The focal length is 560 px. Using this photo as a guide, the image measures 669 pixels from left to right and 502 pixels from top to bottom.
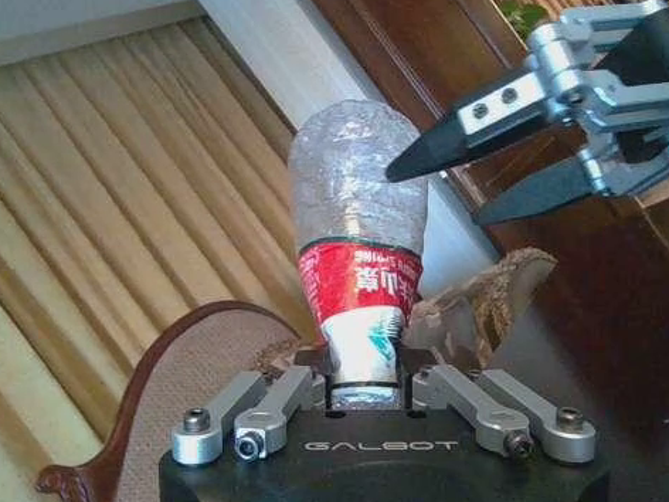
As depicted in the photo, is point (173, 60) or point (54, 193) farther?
point (173, 60)

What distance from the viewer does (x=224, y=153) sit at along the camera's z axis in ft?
8.956

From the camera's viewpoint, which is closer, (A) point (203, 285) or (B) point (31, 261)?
(B) point (31, 261)

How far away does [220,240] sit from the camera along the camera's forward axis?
8.313 feet

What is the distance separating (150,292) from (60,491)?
986 millimetres

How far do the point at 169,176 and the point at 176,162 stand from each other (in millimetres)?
92

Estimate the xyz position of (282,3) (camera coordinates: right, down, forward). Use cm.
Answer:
(-20.5, -97.9, 216.9)

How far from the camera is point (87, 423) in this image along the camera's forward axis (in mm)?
1884

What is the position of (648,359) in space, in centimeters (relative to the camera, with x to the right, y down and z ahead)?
(24.2, 8.4, 43.1)

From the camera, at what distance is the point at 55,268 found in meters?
2.096

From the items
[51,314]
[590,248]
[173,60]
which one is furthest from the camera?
[173,60]

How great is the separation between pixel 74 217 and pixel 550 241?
1877 millimetres

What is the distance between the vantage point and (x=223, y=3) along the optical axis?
2.367 m

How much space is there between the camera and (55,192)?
220.0cm

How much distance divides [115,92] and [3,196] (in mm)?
717

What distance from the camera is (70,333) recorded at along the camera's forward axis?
203.3 cm

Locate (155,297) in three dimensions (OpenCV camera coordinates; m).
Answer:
(-0.729, 0.186, 2.273)

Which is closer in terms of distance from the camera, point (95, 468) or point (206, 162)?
point (95, 468)

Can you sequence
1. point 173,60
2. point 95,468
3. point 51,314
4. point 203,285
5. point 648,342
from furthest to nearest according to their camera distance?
point 173,60 > point 203,285 > point 51,314 > point 95,468 > point 648,342

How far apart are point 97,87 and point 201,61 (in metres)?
0.598

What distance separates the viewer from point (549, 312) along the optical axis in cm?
63.9

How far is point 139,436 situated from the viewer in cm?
150.0

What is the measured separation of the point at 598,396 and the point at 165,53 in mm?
2794
